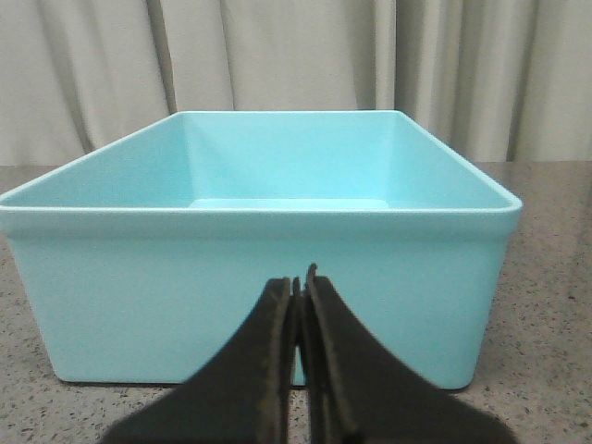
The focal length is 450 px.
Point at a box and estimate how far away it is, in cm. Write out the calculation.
Location: (149, 242)
Opposite edges: (9, 242), (504, 251)
Size in the image = √((504 − 9)² + (251 − 242)²) = 495 px
Real size ≈ 21.9 cm
Distance from the camera = focal length × real size ÷ size in the image = 450 × 21.9 ÷ 495 = 19.9 cm
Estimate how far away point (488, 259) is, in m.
0.20
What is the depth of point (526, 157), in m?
0.71
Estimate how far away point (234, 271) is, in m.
0.21
